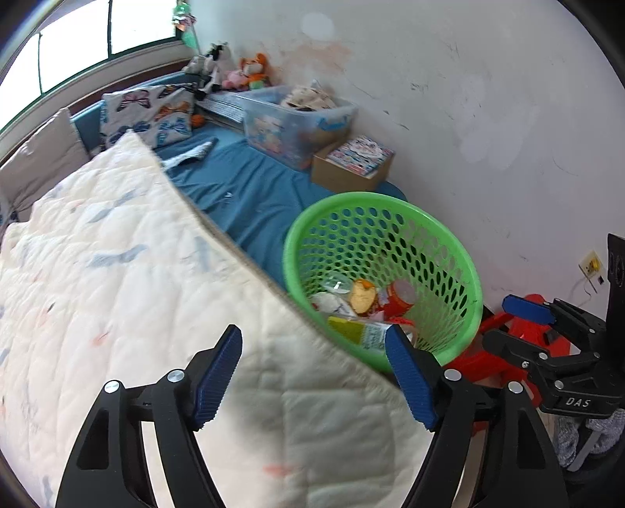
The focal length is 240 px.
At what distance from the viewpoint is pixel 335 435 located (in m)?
0.135

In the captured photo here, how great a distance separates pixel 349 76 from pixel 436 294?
0.882 meters

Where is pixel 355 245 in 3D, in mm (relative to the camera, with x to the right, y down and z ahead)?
(79, -36, 423)

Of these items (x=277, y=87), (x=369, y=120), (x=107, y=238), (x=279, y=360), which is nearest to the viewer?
(x=279, y=360)

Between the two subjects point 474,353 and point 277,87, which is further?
point 277,87

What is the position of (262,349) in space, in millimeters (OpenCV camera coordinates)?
(-37, 62, 169)

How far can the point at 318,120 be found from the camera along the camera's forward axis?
70.3cm

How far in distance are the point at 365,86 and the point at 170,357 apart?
0.999m

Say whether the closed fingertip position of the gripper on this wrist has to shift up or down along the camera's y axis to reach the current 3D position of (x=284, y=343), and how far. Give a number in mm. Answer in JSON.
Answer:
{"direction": "down", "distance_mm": 23}

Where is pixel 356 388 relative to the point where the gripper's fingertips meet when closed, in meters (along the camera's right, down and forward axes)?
(0.034, 0.055, 0.028)

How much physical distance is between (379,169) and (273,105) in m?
0.437

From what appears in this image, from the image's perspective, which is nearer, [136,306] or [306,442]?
[306,442]

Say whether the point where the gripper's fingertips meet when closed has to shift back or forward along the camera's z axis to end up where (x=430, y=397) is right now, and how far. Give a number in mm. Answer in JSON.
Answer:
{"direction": "back", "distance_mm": 66}

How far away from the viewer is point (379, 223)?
385 mm

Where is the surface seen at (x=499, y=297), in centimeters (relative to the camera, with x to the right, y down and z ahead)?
(78.9, 13.4, 77.7)

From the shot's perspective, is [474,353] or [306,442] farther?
[474,353]

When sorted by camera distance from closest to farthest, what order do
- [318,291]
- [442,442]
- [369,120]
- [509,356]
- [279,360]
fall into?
[442,442]
[509,356]
[279,360]
[318,291]
[369,120]

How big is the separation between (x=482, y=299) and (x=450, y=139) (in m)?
0.647

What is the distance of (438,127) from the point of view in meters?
0.637

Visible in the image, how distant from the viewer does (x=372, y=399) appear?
15.4 centimetres

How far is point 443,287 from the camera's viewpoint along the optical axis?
0.345m

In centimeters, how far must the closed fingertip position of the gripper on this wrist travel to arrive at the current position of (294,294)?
10.9

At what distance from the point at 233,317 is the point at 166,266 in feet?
0.289

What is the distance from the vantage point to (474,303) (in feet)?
0.853

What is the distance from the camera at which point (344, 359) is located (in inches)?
6.77

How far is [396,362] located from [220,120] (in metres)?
1.421

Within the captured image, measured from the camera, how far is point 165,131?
953 mm
